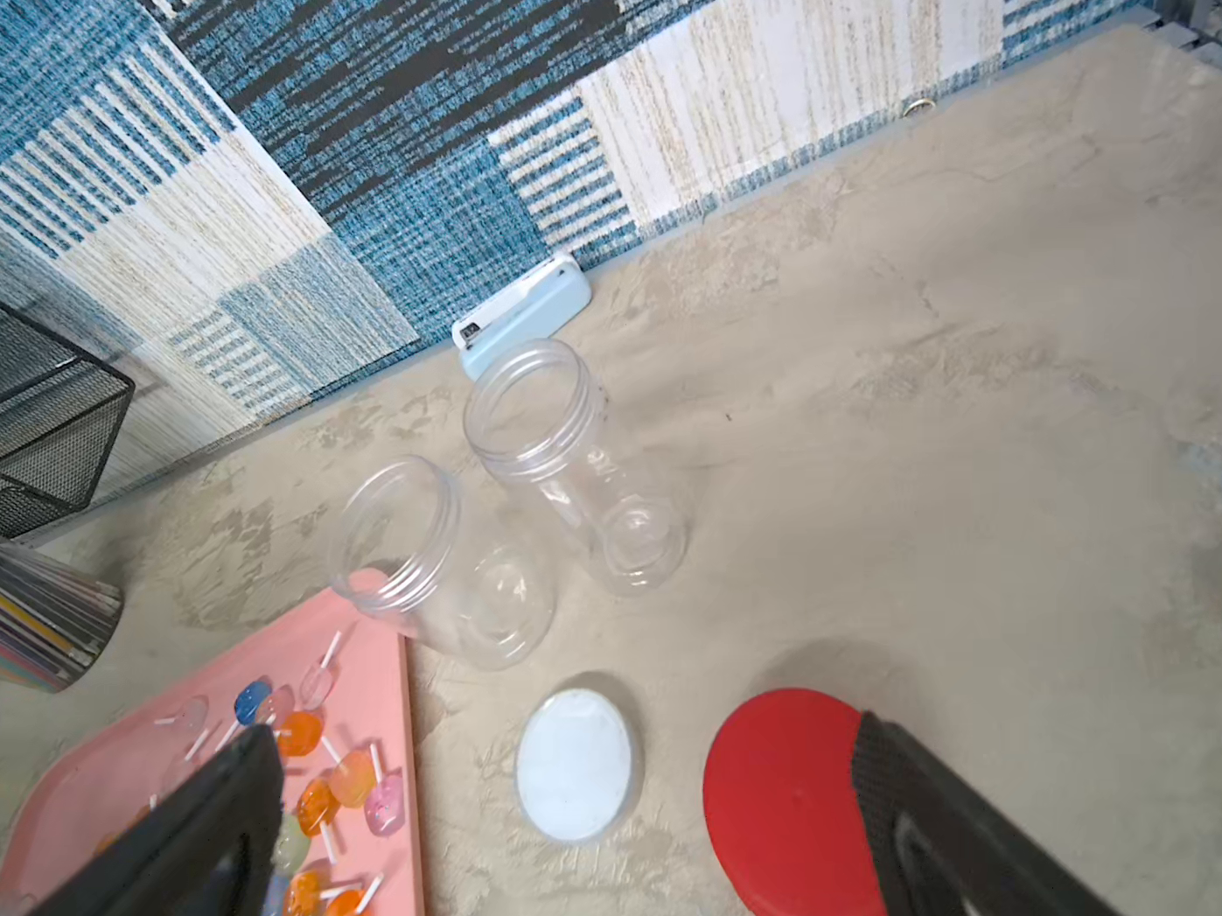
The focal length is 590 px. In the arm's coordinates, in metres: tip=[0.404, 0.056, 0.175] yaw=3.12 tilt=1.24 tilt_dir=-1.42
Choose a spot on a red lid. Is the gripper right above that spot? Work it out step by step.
Red lid: pixel (788, 809)
Going straight down, the gripper lands at: (764, 879)
Gap right in the picture ≈ 0.012 m
Gap up in the picture ≈ 0.017 m
Picture right, in the arm's axes = (cos(yaw), sin(yaw)) = (cos(3.12), sin(3.12)) = (-1.000, 0.022)
Picture up, in the arm's axes = (-sin(yaw), cos(yaw)) = (-0.022, -1.000)
Move = gap right × picture right + gap up × picture up = 0.012 × (-1.000, 0.022) + 0.017 × (-0.022, -1.000) = (-0.012, -0.017) m
Goal = tip + move = (0.404, 0.056) + (-0.012, -0.017) = (0.392, 0.039) m
Length of the move = √((-0.012)² + (-0.017)²) = 0.021 m
Lined up (within 0.02 m)? 0.021 ≥ 0.02, so no
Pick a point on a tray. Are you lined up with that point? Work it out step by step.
Tray: pixel (106, 783)
Going straight down, the gripper lands at: (764, 879)
Gap right in the picture ≈ -0.413 m
Gap up in the picture ≈ 0.068 m
Picture right, in the arm's axes = (cos(yaw), sin(yaw)) = (cos(3.12), sin(3.12)) = (-1.000, 0.022)
Picture up, in the arm's axes = (-sin(yaw), cos(yaw)) = (-0.022, -1.000)
Move = gap right × picture right + gap up × picture up = -0.413 × (-1.000, 0.022) + 0.068 × (-0.022, -1.000) = (0.412, -0.077) m
Goal = tip + move = (0.404, 0.056) + (0.412, -0.077) = (0.816, -0.021) m
Length of the move = √(0.412² + (-0.077)²) = 0.419 m
Lined up (within 0.02 m)? 0.419 ≥ 0.02, so no
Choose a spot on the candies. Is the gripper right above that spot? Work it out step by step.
Candies: pixel (298, 735)
Going straight down, the gripper lands at: (764, 879)
Gap right in the picture ≈ -0.244 m
Gap up in the picture ≈ 0.075 m
Picture right, in the arm's axes = (cos(yaw), sin(yaw)) = (cos(3.12), sin(3.12)) = (-1.000, 0.022)
Picture up, in the arm's axes = (-sin(yaw), cos(yaw)) = (-0.022, -1.000)
Move = gap right × picture right + gap up × picture up = -0.244 × (-1.000, 0.022) + 0.075 × (-0.022, -1.000) = (0.242, -0.080) m
Goal = tip + move = (0.404, 0.056) + (0.242, -0.080) = (0.646, -0.024) m
Length of the move = √(0.242² + (-0.080)²) = 0.255 m
Lined up (within 0.02 m)? 0.255 ≥ 0.02, so no
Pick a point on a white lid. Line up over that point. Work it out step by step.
White lid: pixel (574, 765)
Going straight down, the gripper lands at: (764, 879)
Gap right in the picture ≈ -0.075 m
Gap up in the picture ≈ 0.042 m
Picture right, in the arm's axes = (cos(yaw), sin(yaw)) = (cos(3.12), sin(3.12)) = (-1.000, 0.022)
Picture up, in the arm's axes = (-sin(yaw), cos(yaw)) = (-0.022, -1.000)
Move = gap right × picture right + gap up × picture up = -0.075 × (-1.000, 0.022) + 0.042 × (-0.022, -1.000) = (0.074, -0.044) m
Goal = tip + move = (0.404, 0.056) + (0.074, -0.044) = (0.478, 0.012) m
Length of the move = √(0.074² + (-0.044)²) = 0.086 m
Lined up before the move (within 0.02 m)? 0.086 ≥ 0.02, so no
